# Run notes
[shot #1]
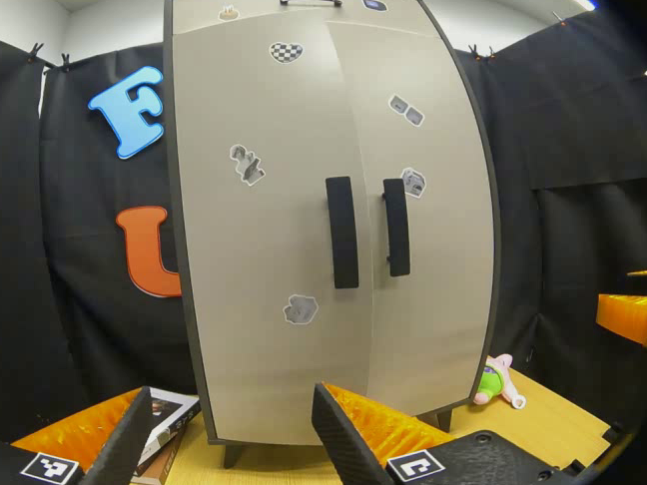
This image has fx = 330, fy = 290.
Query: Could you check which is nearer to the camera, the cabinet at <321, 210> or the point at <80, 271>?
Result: The cabinet at <321, 210> is closer.
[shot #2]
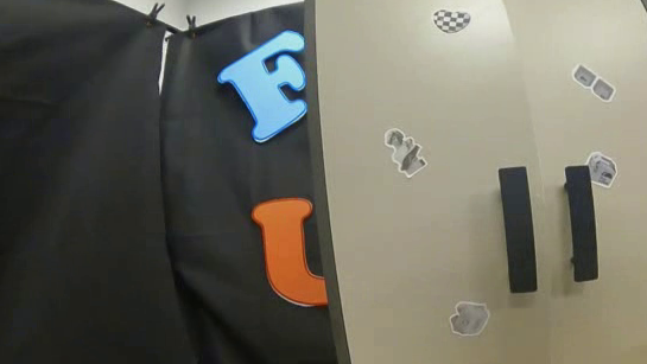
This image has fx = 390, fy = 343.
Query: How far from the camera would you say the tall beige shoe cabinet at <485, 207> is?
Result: It's 33.3 cm away.
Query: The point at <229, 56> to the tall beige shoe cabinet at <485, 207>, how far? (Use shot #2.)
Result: Roughly 101.2 cm in a straight line.
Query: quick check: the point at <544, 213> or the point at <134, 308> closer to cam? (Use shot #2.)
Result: The point at <544, 213> sits closer.
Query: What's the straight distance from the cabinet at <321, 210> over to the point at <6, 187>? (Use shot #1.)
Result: That's roughly 88.4 cm.
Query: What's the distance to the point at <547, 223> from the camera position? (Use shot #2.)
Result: It's roughly 31.1 cm from the lens.
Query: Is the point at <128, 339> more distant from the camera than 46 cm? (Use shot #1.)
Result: yes
